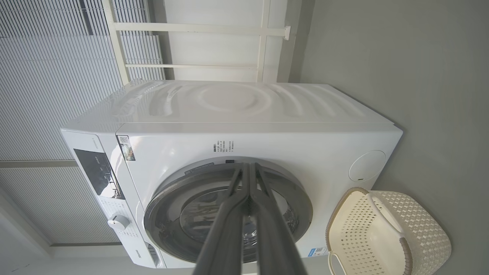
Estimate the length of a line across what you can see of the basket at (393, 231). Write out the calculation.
Real size ≈ 30.3 cm
Endpoints: (326, 231), (443, 231)
Size in pixels = 443 - 326 = 117 px
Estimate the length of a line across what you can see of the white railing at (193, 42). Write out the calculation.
Real size ≈ 90.6 cm
Endpoints: (111, 42), (266, 42)
Size in pixels = 266 - 111 = 155 px
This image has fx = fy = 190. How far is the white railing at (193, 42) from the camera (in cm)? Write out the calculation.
Distance = focal length · real size / size in pixels = 190 · 90.6 / 155 = 111.1 cm
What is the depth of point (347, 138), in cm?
46.0
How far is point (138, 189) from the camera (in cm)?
48.6
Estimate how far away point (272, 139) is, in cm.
44.1
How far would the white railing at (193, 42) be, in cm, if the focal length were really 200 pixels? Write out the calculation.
Distance = focal length · real size / size in pixels = 200 · 90.6 / 155 = 116.9 cm
